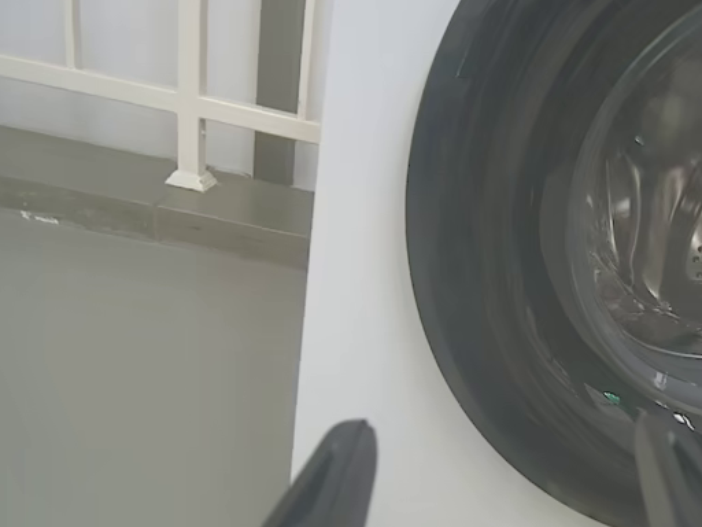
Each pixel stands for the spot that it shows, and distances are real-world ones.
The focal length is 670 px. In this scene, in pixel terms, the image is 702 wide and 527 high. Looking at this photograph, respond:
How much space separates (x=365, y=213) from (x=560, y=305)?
14.2cm

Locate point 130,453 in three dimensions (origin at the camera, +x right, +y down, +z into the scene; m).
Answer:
(-0.250, 0.223, 0.839)

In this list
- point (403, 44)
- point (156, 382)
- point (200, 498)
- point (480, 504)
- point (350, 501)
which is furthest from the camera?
point (156, 382)

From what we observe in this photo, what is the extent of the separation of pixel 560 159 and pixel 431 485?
270 mm

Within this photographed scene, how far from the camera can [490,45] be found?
0.368 meters

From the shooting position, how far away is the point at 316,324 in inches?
18.90

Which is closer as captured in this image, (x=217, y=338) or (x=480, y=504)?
(x=480, y=504)

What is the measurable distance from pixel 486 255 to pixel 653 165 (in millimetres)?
136

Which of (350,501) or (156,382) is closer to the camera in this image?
(350,501)

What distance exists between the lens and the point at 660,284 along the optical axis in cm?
46.6

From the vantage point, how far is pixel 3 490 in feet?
2.534

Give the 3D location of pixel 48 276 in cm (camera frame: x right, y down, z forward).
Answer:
(-47.0, 2.9, 122.7)

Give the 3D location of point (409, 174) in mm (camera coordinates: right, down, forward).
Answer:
(35, -50, 405)

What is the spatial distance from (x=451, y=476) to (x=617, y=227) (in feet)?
0.753

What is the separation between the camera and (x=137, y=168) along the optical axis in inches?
59.89

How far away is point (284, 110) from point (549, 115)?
1.088 metres

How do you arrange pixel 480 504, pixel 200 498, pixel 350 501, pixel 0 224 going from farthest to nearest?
pixel 0 224 → pixel 200 498 → pixel 480 504 → pixel 350 501

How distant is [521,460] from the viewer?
45.4 cm

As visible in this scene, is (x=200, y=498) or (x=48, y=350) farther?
(x=48, y=350)

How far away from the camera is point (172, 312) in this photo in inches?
45.58

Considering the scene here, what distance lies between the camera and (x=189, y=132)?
57.39 inches

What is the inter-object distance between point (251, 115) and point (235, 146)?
0.127 m

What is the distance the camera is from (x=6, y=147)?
4.957ft
